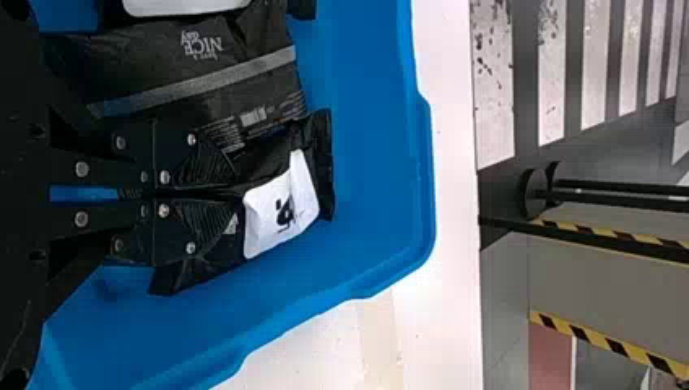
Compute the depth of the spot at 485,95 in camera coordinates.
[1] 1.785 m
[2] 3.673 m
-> [1] 1.785 m
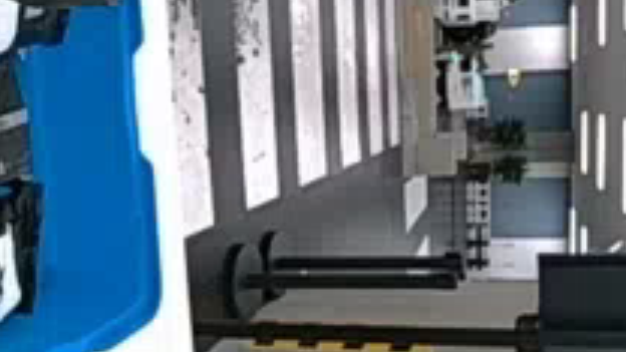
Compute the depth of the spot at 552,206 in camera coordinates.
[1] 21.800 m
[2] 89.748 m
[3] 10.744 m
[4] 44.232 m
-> [3] 10.744 m
